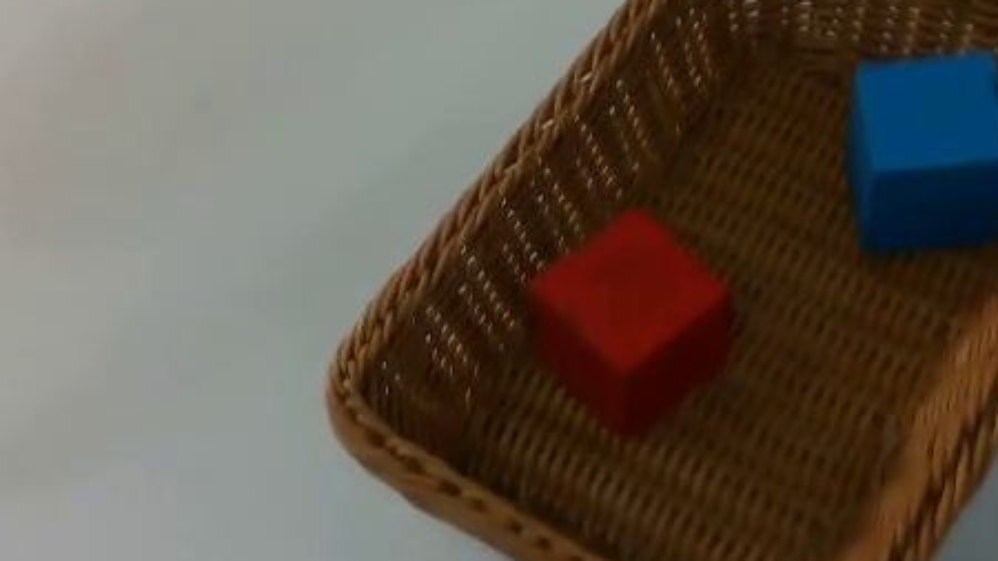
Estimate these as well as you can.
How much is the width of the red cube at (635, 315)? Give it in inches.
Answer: 3
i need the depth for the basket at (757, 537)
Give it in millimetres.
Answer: 456
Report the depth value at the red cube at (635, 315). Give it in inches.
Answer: 17
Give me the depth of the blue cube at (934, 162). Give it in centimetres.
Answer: 46
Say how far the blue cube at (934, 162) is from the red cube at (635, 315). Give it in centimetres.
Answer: 12
